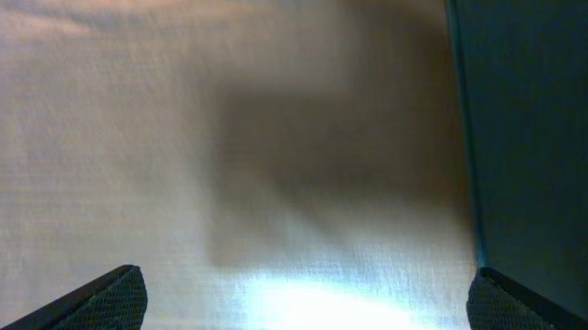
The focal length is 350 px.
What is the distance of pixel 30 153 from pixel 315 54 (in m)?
0.139

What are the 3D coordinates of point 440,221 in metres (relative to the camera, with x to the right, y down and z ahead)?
(0.062, 0.024, 0.148)

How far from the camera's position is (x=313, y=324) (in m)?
0.152

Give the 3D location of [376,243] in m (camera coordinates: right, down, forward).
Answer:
(0.035, 0.034, 0.150)

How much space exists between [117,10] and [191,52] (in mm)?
41

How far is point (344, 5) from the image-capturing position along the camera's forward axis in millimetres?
153

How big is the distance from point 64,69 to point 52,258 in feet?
0.286

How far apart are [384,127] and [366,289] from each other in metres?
0.070

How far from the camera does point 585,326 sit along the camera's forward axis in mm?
62

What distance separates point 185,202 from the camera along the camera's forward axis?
0.158 meters

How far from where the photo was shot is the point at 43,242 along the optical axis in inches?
6.45

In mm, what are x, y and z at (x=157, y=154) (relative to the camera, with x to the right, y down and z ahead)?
(-61, -5, 160)

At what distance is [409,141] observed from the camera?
150 mm

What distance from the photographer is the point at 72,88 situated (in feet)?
0.538

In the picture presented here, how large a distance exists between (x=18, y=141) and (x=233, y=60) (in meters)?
0.108

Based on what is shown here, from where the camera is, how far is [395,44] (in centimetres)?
15.1

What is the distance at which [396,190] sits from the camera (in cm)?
15.0
